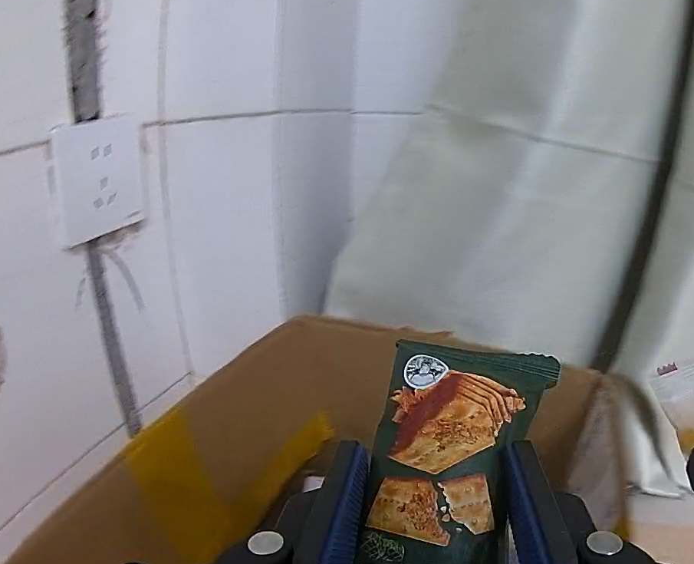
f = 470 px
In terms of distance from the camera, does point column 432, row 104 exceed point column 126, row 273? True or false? false
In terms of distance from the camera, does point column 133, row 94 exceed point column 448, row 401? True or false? true
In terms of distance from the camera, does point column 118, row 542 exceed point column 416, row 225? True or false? false
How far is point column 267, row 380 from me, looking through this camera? 33.5 centimeters.
